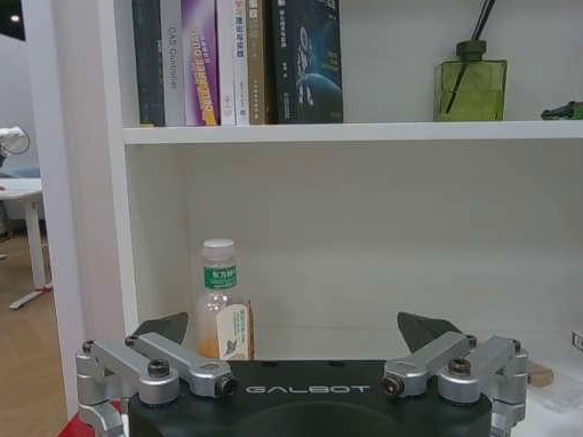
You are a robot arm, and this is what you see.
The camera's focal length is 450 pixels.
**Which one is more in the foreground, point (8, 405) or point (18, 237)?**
Point (8, 405) is the nearer one.

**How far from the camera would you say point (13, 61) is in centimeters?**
The camera is 478.3 centimeters from point (13, 61).

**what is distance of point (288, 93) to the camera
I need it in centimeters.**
It's roughly 52.9 centimeters from the lens.

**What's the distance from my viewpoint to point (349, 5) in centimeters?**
67.9 centimeters.

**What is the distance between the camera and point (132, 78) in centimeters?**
Looks like 52.4 centimeters.

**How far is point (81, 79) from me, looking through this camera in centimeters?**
73.3 centimeters.

